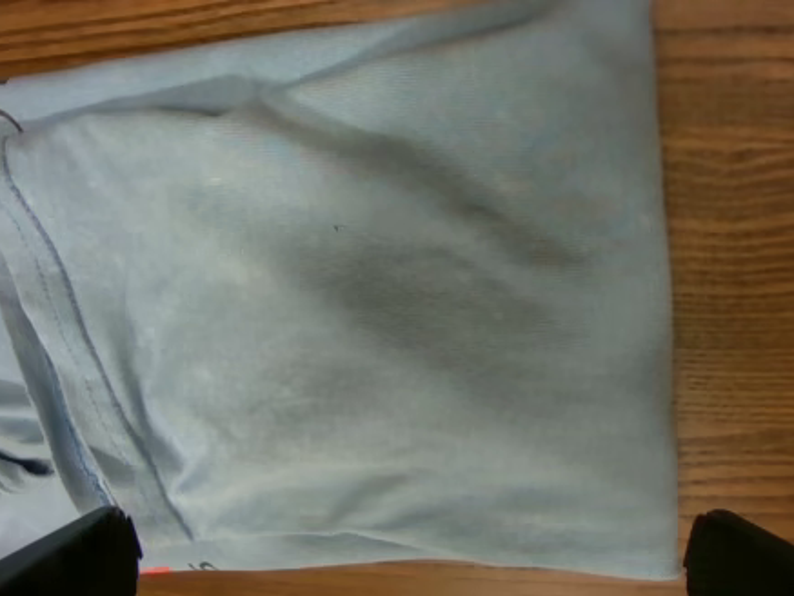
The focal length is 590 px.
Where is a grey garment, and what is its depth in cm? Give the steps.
Location: (333, 284)
Edge pixels: (4, 310), (667, 287)
Span in pixels = √((667 − 4)² + (310 − 287)²) = 663 px
Real span ≈ 23.8 cm
Depth = focal length × real span / span in pixels = 590 × 23.8 / 663 = 21.2 cm
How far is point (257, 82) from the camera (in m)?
0.18
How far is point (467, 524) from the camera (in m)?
0.23
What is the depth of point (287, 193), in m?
0.19
